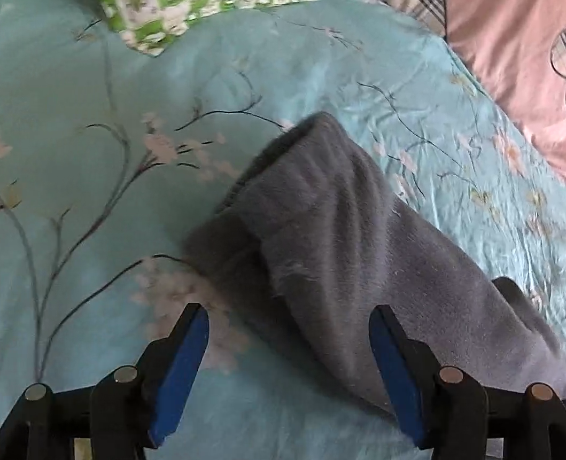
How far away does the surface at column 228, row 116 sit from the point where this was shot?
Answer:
about 25.0 cm
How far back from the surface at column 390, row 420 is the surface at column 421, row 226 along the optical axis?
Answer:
about 2.9 cm
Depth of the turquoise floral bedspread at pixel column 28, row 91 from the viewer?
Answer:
about 17.2 cm
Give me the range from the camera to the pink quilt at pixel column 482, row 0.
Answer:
about 39.3 cm
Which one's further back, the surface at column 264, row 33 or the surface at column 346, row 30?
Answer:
the surface at column 346, row 30
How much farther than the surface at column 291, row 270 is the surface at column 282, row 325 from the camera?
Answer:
about 3.1 cm
